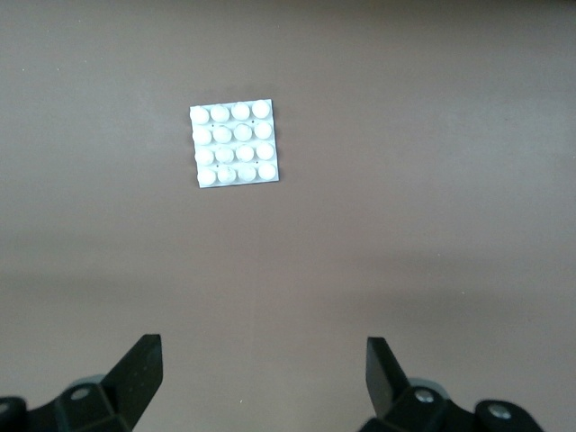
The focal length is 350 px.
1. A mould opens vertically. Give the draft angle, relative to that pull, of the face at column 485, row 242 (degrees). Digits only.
90
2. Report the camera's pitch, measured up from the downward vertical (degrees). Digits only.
6
